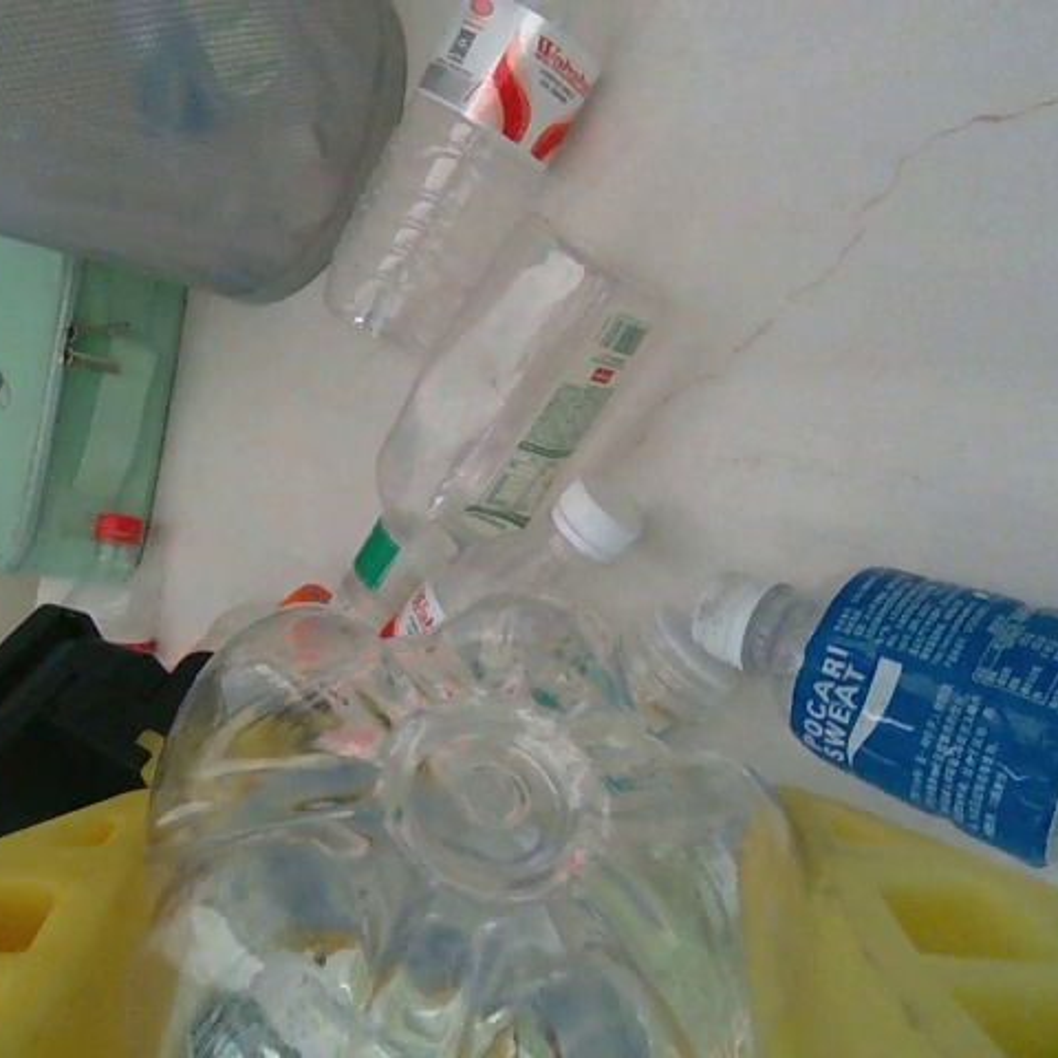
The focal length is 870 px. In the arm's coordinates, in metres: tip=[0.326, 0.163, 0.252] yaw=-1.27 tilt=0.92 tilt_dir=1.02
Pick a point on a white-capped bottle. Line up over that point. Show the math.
White-capped bottle: pixel (1001, 715)
Going straight down, the gripper lands at: (907, 748)
Error right in the image ≈ 0.023 m
Error up in the image ≈ 0.009 m
Image right, in the arm's axes = (cos(yaw), sin(yaw)) = (cos(-1.27), sin(-1.27)) = (0.296, -0.955)
Image up, in the arm's axes = (-sin(yaw), cos(yaw)) = (0.955, 0.296)
Move = error right × image right + error up × image up = 0.023 × (0.296, -0.955) + 0.009 × (0.955, 0.296) = (0.015, -0.019) m
Goal = tip + move = (0.326, 0.163) + (0.015, -0.019) = (0.341, 0.144) m
Distance to move = √(0.015² + (-0.019)²) = 0.024 m
Lined up already (within 0.02 m)? 0.024 ≥ 0.02, so no
